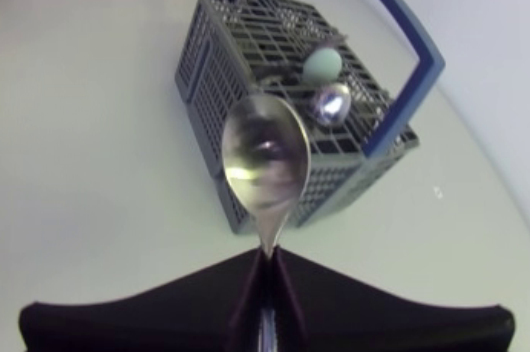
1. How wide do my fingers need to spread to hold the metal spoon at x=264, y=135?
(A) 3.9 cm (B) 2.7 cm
B
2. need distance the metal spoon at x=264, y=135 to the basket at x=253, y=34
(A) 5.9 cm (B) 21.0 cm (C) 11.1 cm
B
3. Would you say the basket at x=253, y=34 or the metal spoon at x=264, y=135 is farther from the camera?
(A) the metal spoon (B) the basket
B
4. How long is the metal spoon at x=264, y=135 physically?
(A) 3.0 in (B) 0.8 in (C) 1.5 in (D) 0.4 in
C
